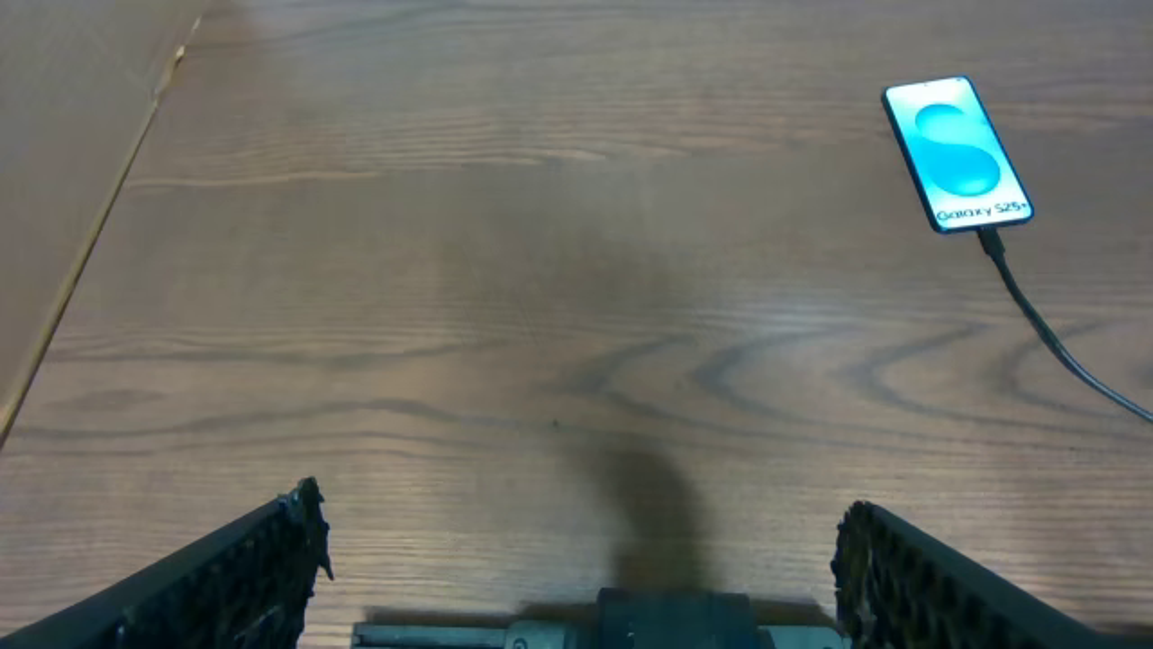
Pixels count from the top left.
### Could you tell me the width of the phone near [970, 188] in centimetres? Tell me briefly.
About 8cm.

